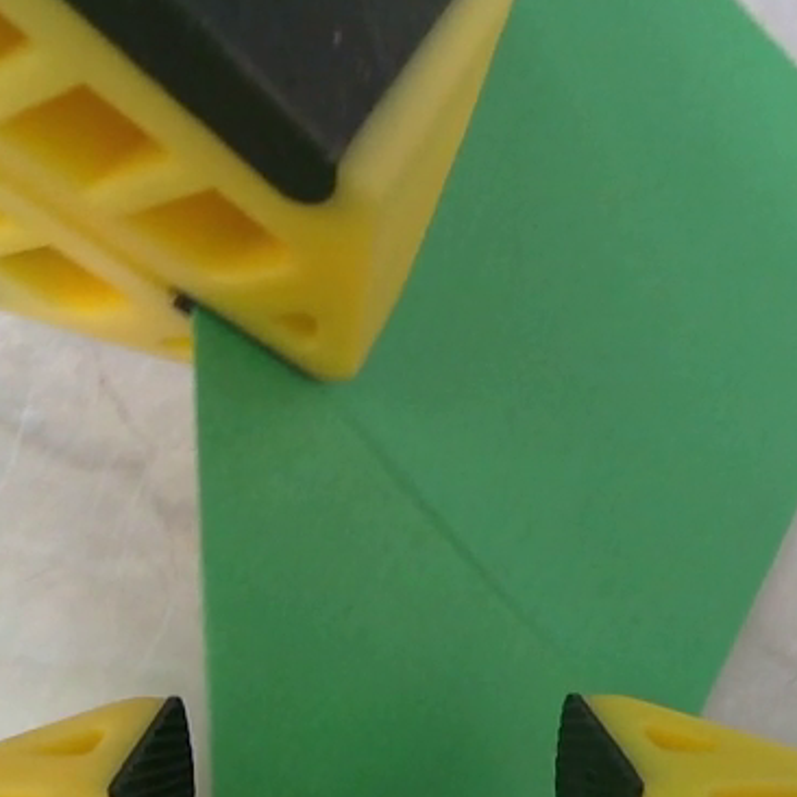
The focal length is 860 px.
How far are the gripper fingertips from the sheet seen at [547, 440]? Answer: 4.9 cm
